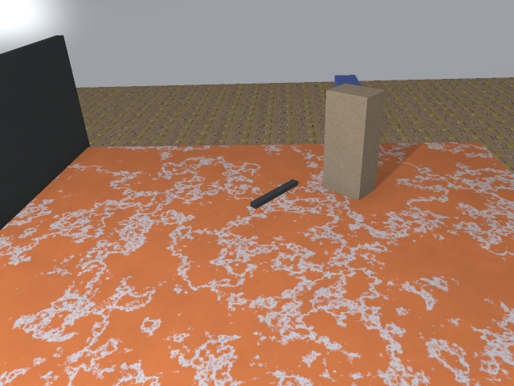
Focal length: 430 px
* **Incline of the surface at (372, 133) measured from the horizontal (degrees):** 90
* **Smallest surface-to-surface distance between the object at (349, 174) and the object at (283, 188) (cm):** 6
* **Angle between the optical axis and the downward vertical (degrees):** 62
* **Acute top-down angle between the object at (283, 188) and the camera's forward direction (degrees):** 45
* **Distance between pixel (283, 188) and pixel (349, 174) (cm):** 15
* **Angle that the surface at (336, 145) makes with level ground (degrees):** 90
